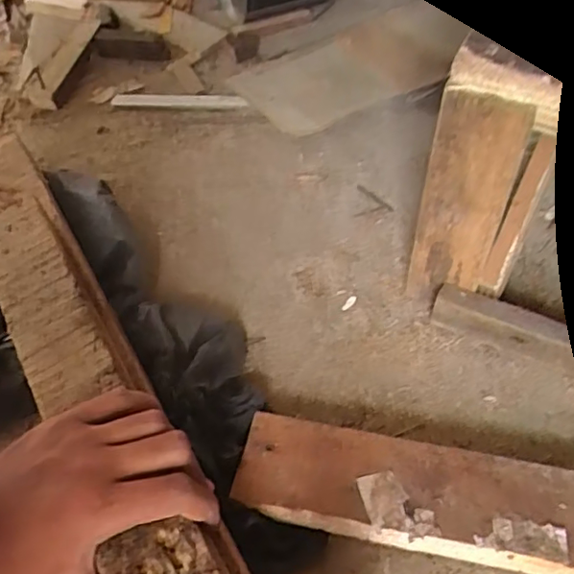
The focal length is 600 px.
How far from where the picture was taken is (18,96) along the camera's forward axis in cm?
66.8

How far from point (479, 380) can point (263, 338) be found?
6.70 inches

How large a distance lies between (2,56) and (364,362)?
2.216ft

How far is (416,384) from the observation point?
45.1 centimetres

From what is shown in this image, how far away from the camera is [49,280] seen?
0.413m

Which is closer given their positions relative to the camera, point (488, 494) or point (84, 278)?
point (488, 494)

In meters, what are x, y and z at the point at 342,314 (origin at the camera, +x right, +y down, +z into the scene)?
(0.045, 0.022, 0.491)

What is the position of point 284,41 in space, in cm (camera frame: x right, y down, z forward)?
(-0.3, -31.0, 75.6)

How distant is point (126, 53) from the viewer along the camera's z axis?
73.1 cm

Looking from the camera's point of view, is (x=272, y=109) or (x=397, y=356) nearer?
(x=397, y=356)

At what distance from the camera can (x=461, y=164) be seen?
0.378 m

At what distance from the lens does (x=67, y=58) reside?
0.719 meters

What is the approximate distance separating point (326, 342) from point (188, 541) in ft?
0.670

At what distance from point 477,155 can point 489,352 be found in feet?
0.559

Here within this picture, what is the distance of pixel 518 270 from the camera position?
511mm

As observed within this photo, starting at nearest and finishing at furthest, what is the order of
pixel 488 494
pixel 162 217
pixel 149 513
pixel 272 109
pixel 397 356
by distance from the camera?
pixel 149 513
pixel 488 494
pixel 397 356
pixel 162 217
pixel 272 109

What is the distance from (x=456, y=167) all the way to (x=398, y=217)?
0.177m

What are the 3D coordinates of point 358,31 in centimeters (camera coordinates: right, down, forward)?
(8.9, -31.9, 74.6)

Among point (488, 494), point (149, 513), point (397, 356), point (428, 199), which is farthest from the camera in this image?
point (397, 356)

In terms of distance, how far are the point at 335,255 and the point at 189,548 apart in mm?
289

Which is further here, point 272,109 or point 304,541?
point 272,109

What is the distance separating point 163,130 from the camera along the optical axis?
2.108 ft

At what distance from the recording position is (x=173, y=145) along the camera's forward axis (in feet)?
2.066
